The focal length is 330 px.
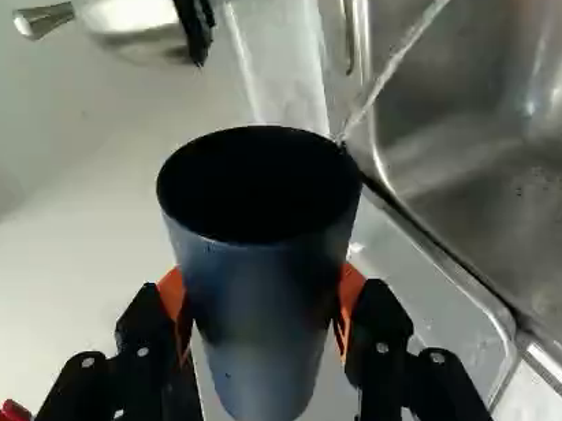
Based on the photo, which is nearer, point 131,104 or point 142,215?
point 131,104

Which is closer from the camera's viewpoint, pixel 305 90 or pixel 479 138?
pixel 479 138

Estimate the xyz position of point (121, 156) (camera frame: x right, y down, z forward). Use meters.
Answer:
(-0.221, -0.075, 0.439)

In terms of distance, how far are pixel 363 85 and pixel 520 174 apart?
0.193 m

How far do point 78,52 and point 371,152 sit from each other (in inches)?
14.09

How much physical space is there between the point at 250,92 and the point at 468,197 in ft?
0.950

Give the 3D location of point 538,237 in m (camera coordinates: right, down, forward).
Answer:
(0.231, 0.024, 0.308)

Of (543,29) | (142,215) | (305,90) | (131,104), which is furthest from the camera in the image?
(142,215)

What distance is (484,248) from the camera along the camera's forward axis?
0.310 meters

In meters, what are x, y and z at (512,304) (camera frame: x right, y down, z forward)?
(0.183, 0.075, 0.271)

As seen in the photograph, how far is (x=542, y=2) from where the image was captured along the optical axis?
0.327m

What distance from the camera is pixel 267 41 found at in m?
0.405

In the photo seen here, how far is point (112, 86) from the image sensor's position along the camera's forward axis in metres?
0.391

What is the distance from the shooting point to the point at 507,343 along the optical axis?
0.251m

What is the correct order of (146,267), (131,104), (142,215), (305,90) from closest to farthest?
(131,104), (305,90), (142,215), (146,267)

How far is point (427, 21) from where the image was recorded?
0.316m

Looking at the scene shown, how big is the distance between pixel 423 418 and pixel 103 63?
44.3 centimetres

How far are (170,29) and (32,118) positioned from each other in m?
0.382

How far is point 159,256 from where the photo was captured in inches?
21.68

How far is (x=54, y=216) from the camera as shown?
44.9 centimetres

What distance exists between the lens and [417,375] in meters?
0.122

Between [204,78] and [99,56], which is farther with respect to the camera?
[204,78]

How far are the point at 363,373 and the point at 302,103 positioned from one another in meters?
0.400
